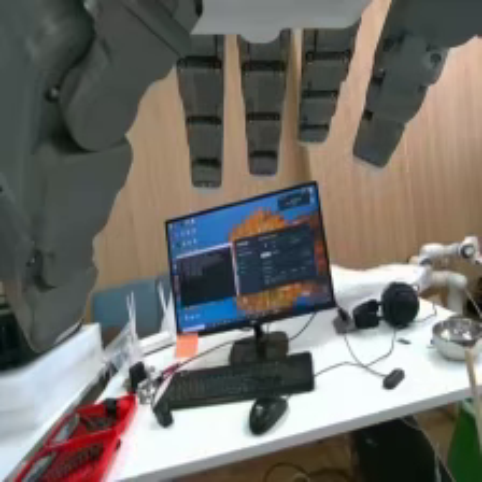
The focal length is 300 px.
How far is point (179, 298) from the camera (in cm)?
104.2
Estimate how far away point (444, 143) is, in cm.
263.3
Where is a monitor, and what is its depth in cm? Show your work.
Position in the image: (259, 259)
Endpoints: (173, 279), (326, 244)
Apparent span = √((326 − 173)² + (279 − 244)²) = 157 px
Physical span ≈ 53.8 cm
Distance from the camera = focal length × physical span / apparent span = 300 × 53.8 / 157 = 102.8 cm
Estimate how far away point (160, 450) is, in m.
0.68
